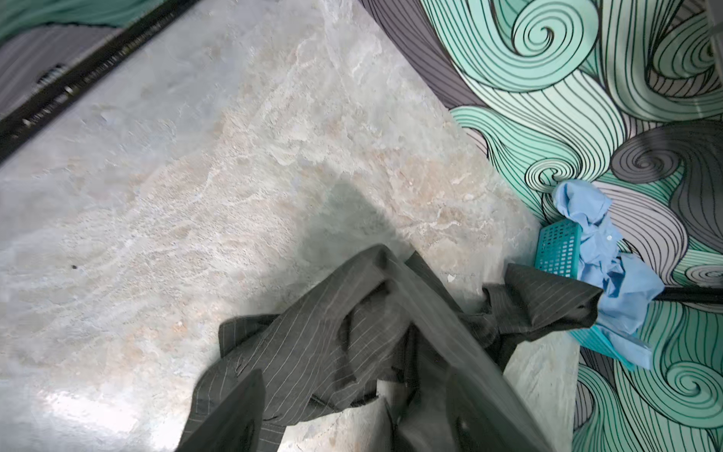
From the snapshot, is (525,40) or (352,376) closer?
(352,376)

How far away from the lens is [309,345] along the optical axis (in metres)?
0.266

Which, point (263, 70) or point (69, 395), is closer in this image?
point (69, 395)

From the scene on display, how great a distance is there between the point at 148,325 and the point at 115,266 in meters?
0.065

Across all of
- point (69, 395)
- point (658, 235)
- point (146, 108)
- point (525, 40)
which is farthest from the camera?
point (658, 235)

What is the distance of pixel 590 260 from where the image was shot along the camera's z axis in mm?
659

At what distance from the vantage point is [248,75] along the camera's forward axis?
1.164 feet

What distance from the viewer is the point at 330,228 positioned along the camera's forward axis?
385 millimetres

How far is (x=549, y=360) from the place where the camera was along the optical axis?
2.142 ft

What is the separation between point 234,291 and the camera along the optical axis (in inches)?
11.98

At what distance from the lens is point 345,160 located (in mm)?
419

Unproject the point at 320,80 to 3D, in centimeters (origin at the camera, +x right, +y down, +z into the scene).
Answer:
(-6.7, -21.8, 41.6)

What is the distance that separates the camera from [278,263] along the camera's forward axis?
336 mm

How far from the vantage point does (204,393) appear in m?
0.267

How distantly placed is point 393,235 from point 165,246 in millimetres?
319

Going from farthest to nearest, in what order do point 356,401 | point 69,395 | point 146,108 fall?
point 356,401 > point 146,108 > point 69,395

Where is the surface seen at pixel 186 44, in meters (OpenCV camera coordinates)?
(-0.220, -0.212, 0.319)

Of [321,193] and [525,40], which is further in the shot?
[525,40]

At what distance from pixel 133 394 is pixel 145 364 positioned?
0.026 metres

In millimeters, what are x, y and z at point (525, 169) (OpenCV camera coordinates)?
(404, -129, 649)

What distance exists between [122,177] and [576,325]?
0.760 metres

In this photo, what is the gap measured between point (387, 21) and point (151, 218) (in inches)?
20.60

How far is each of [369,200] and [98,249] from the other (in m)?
0.335
